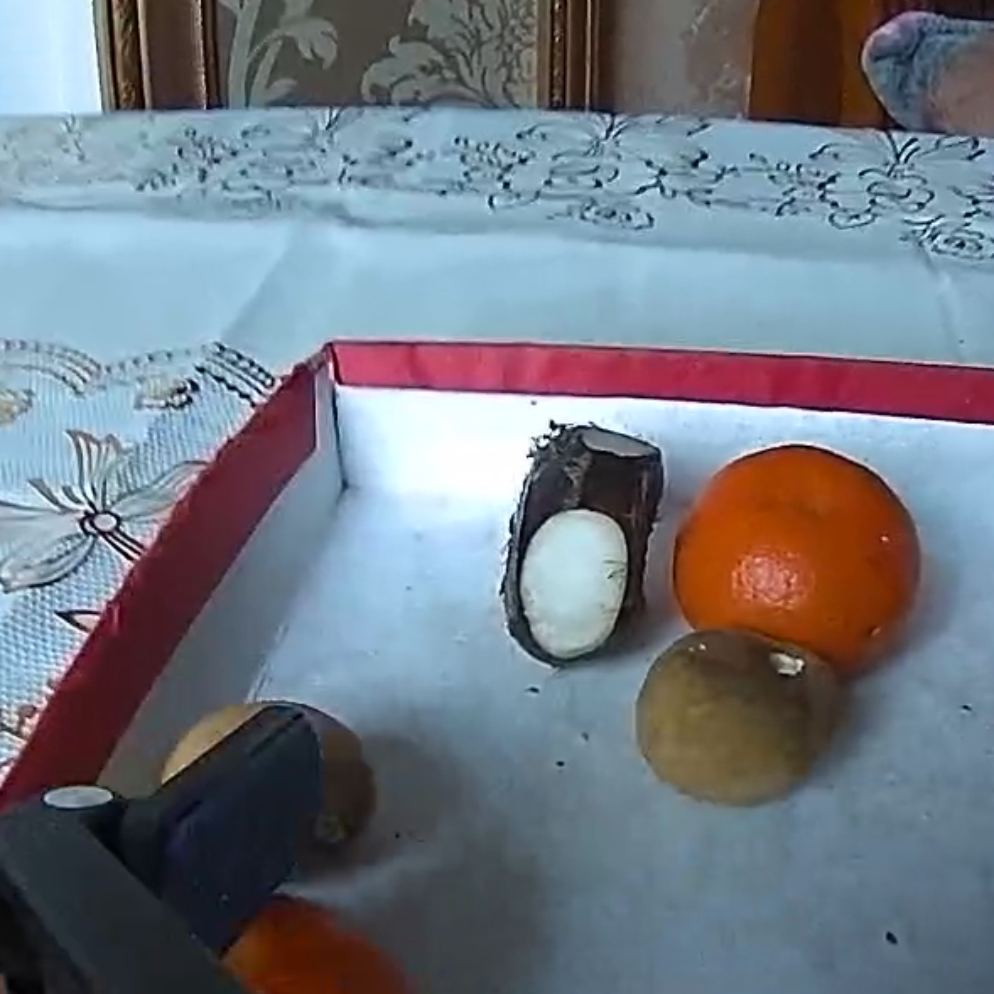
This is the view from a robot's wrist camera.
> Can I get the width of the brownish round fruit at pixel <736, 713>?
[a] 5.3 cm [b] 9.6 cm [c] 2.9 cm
[c] 2.9 cm
